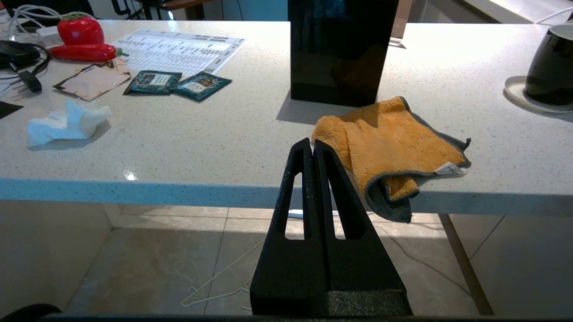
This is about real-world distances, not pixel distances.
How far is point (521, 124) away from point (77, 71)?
749mm

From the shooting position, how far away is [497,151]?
0.38m

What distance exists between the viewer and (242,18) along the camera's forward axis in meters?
1.84

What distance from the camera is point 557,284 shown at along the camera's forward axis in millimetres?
753

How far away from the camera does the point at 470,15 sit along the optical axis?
112.1 cm

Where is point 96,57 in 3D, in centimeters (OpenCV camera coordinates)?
(-37.6, -20.8, 57.1)

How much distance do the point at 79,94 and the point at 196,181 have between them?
0.992ft

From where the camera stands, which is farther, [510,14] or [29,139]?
[510,14]

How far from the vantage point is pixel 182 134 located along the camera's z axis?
40.0 cm

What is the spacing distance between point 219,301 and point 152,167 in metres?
0.97

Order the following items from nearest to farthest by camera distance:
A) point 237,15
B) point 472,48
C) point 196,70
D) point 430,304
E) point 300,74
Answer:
point 300,74, point 196,70, point 472,48, point 430,304, point 237,15

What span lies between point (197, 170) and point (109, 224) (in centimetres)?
129.5

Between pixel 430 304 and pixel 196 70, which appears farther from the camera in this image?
pixel 430 304

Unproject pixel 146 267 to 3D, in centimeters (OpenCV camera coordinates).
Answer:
(-60.4, 44.9, 124.1)

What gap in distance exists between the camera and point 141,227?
138.7 centimetres

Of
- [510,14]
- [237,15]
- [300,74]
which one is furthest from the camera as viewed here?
[237,15]

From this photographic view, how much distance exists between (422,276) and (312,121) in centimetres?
102.1

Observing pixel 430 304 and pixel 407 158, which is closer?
pixel 407 158

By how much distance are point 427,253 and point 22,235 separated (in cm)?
148.8

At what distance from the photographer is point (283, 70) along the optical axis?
1.850 feet

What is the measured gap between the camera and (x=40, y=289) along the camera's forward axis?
102.7 centimetres

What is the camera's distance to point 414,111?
1.472 feet

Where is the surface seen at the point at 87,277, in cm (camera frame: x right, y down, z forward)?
(-84.3, 48.5, 121.9)
